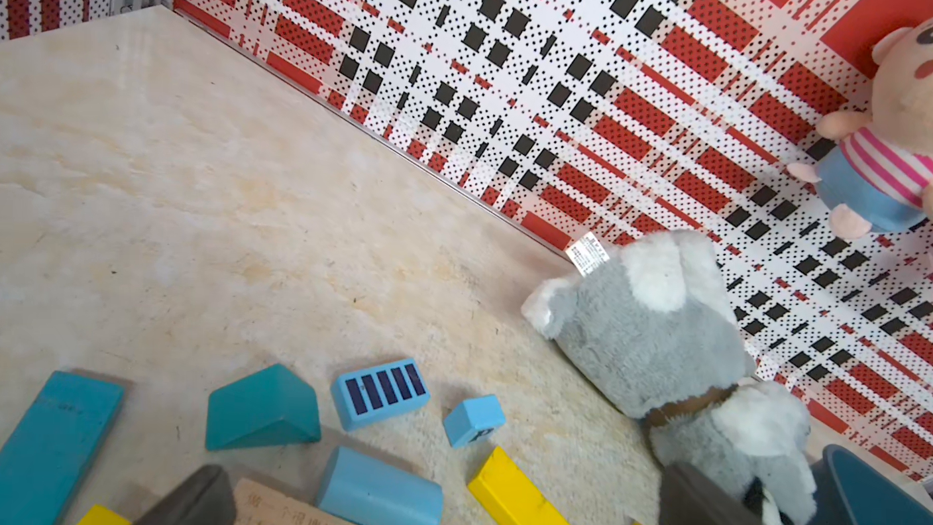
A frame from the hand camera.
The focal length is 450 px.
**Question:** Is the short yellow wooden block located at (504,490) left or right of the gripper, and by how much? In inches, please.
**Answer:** 1.5 inches right

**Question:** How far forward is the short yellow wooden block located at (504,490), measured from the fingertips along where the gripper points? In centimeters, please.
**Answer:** Roughly 11.5 centimeters

